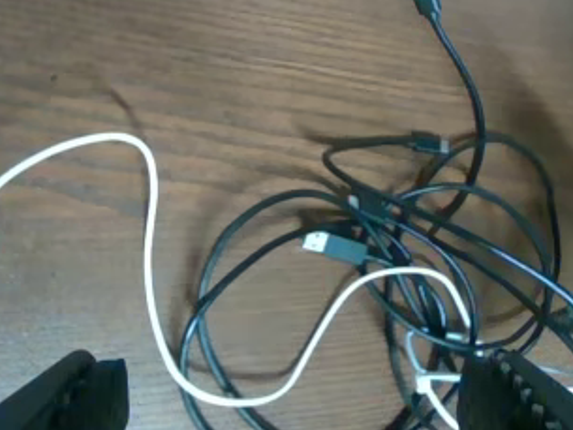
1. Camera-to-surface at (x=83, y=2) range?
Around 31.4 cm
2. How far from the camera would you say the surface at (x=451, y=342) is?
Around 38.7 cm
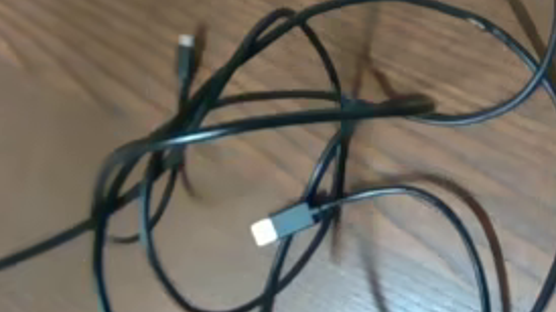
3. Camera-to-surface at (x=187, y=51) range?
Around 42.5 cm
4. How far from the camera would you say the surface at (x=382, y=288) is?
Around 34.9 cm
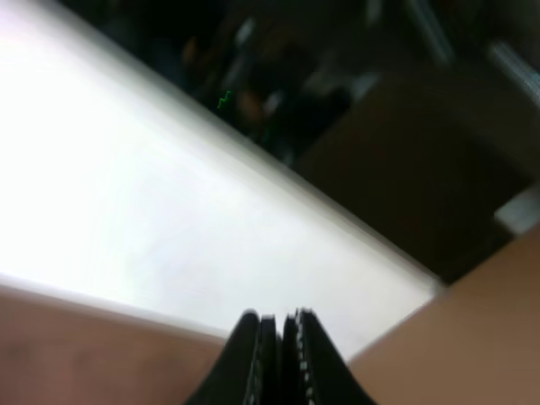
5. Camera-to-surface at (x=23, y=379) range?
Around 48.6 cm
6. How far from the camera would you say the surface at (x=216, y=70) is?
Around 209.1 cm
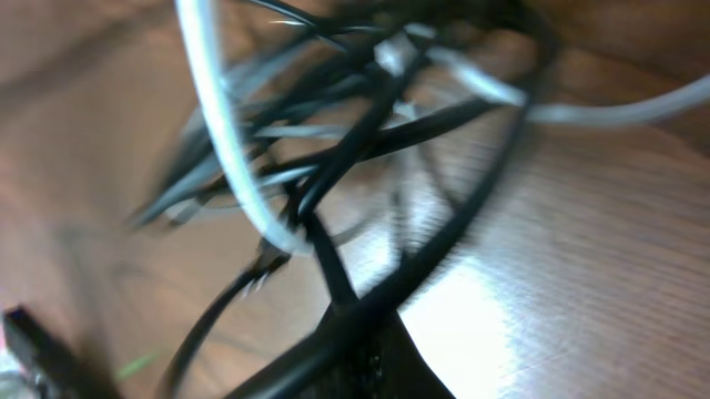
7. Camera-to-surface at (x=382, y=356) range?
Around 6.7 cm
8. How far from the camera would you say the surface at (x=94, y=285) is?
Around 36.5 cm
